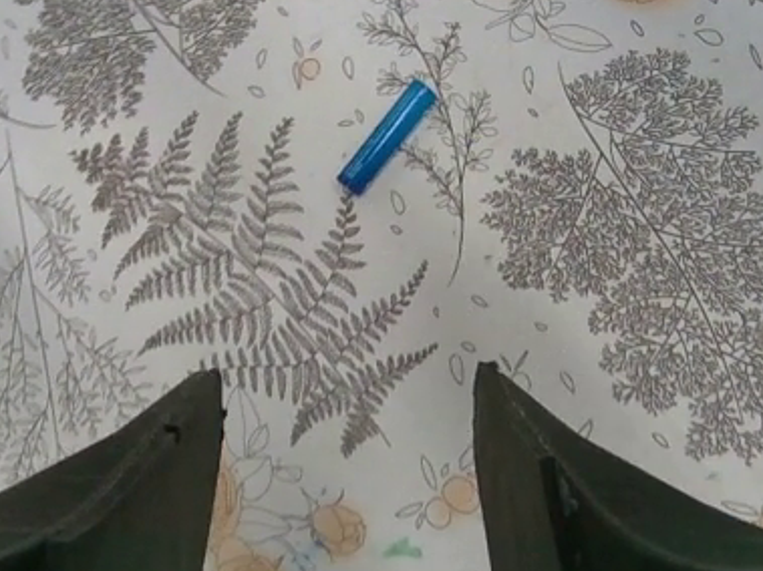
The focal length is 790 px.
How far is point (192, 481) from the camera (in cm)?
12.4
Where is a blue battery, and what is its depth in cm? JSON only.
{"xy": [415, 103], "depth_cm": 26.5}
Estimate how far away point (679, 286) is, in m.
0.246
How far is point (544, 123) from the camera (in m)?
0.259
